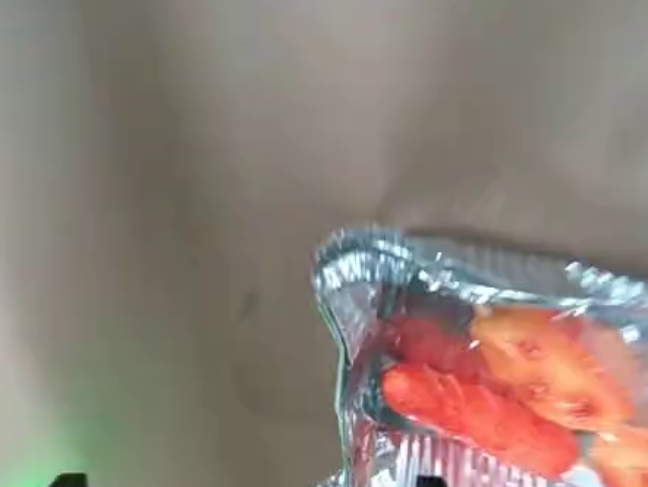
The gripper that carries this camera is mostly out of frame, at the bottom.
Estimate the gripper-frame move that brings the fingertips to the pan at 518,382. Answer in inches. Right 4 in, up 0 in, forward 4 in.
